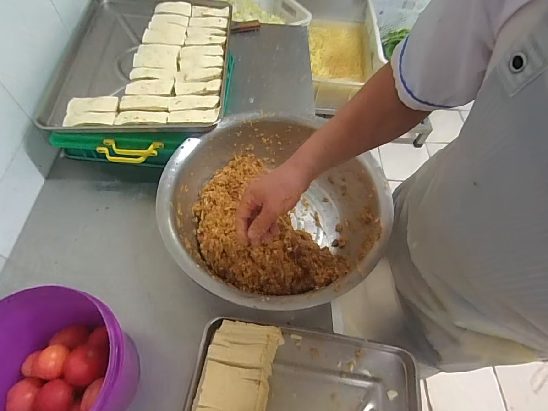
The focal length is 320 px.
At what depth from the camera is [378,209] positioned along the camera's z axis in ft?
2.161

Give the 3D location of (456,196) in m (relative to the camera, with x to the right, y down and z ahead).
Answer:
(0.212, -0.011, 0.374)

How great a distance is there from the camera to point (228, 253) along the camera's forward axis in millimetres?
665

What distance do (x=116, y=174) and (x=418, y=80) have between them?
0.727 metres

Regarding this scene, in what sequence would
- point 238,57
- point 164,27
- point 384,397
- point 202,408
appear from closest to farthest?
point 202,408 < point 384,397 < point 164,27 < point 238,57

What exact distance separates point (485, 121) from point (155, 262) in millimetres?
665

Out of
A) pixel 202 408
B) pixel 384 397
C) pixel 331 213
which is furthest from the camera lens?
pixel 331 213

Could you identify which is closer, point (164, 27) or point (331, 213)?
point (331, 213)

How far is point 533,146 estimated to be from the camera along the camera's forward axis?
0.847ft

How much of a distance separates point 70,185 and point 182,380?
1.825ft

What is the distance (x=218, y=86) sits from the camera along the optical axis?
78.7cm

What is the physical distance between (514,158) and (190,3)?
1.037 meters

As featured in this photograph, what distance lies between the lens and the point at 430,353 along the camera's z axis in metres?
0.693

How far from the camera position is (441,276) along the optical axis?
0.480m

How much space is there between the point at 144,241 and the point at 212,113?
33.5cm

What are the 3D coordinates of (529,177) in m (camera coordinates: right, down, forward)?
(0.211, -0.023, 0.265)

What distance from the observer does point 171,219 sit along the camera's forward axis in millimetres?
642

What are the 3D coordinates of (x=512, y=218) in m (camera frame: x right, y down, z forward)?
(0.214, 0.012, 0.289)

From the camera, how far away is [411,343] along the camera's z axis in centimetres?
72.3

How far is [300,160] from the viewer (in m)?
0.495

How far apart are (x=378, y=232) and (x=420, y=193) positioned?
12.1 centimetres

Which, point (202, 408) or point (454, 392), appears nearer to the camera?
point (202, 408)

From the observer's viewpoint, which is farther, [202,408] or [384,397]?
[384,397]
